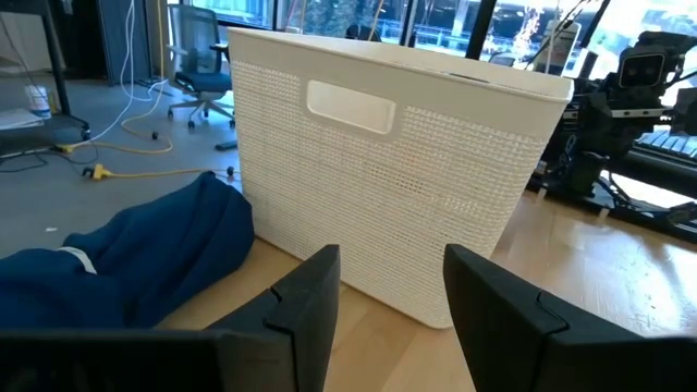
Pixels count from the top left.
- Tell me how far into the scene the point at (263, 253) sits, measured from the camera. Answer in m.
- 0.38 m
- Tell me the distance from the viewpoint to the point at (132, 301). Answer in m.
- 0.23 m
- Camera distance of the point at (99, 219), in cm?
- 178 cm
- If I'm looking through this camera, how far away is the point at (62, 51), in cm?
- 368 cm
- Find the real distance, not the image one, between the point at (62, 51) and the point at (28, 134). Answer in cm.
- 201 cm
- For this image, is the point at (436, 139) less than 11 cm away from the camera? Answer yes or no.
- No
